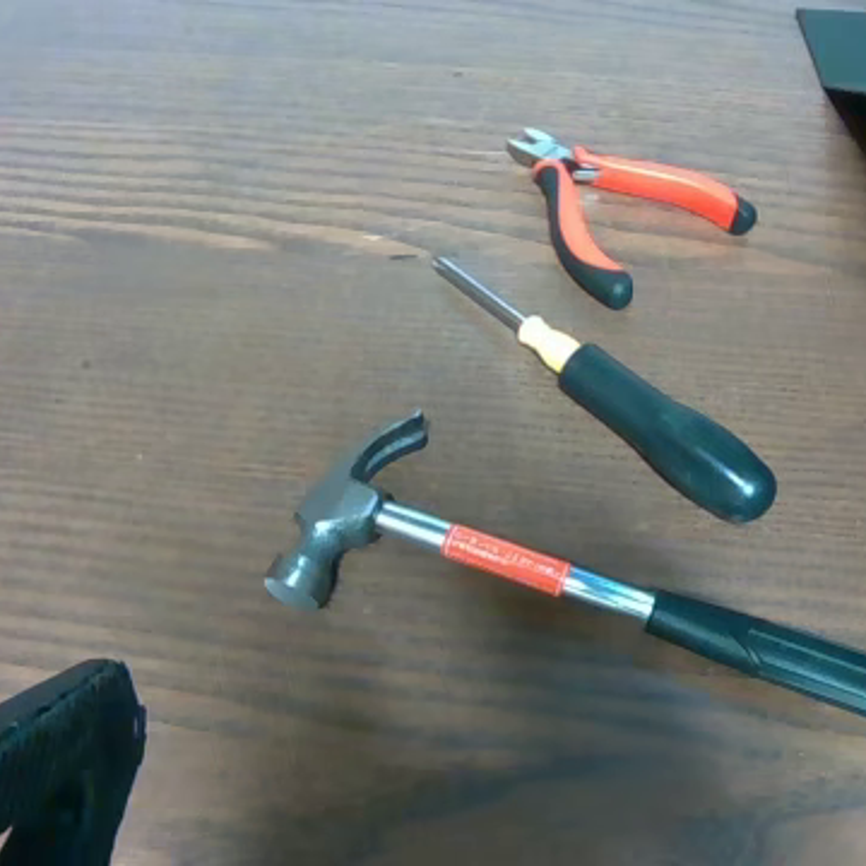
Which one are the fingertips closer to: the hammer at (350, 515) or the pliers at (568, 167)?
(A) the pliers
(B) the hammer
(B) the hammer

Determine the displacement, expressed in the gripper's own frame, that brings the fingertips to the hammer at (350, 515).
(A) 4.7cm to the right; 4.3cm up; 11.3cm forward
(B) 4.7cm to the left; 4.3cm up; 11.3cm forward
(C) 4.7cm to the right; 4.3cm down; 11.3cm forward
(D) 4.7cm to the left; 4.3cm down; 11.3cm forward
(D) 4.7cm to the left; 4.3cm down; 11.3cm forward

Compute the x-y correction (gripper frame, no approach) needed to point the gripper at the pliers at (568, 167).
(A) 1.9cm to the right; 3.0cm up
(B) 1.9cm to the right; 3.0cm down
(A) 1.9cm to the right; 3.0cm up

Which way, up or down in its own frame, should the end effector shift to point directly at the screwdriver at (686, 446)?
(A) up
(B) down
(B) down

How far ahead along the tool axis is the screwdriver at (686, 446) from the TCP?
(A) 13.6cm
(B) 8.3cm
(A) 13.6cm

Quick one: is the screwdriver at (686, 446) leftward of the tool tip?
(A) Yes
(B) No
(B) No

